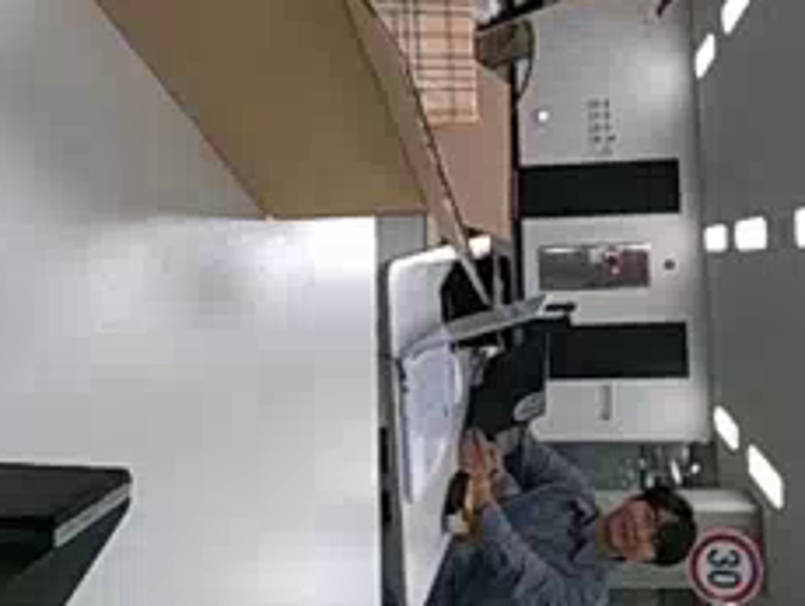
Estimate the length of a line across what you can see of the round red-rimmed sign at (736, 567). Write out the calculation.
Physical size ~ 42.9 cm
Edge pixels: (691, 567), (761, 567)
Size in the image = 761 - 691 = 70 px
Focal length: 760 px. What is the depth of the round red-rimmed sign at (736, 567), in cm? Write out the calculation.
Depth = focal length * physical size / size in the image = 760 * 42.9 / 70 = 465.8 cm
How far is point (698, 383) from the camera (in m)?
10.33
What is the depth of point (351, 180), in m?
0.44
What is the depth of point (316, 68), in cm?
35.2
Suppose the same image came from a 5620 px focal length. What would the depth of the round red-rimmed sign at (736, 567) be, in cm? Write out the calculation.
Depth = focal length * physical size / size in the image = 5620 * 42.9 / 70 = 3444.3 cm
